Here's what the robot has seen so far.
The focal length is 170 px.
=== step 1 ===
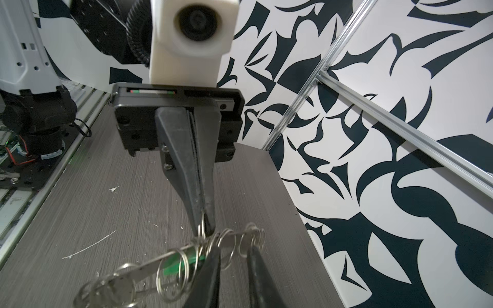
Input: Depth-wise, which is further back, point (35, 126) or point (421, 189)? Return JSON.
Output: {"answer": "point (421, 189)"}
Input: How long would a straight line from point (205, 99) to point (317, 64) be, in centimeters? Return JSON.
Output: {"answer_cm": 77.4}
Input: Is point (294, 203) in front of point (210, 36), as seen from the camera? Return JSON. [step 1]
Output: {"answer": false}
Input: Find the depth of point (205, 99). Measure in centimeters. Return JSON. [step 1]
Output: {"answer_cm": 13.2}
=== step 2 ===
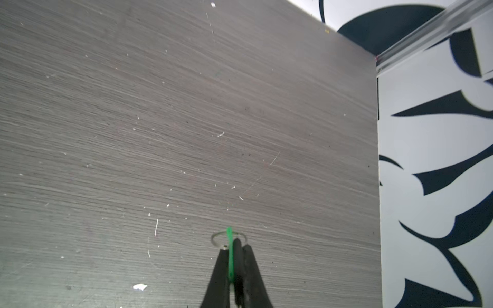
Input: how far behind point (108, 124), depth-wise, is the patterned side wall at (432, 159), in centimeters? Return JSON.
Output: {"answer_cm": 12.6}
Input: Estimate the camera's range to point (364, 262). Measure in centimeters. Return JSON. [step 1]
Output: {"answer_cm": 48.8}
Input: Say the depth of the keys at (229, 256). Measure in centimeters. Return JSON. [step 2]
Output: {"answer_cm": 8.5}
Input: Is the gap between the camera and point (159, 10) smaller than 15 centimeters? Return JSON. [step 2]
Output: {"answer": false}
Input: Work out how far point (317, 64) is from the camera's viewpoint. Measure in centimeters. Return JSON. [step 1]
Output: {"answer_cm": 73.0}
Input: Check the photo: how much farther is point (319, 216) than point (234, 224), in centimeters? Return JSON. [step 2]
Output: {"answer_cm": 4.9}
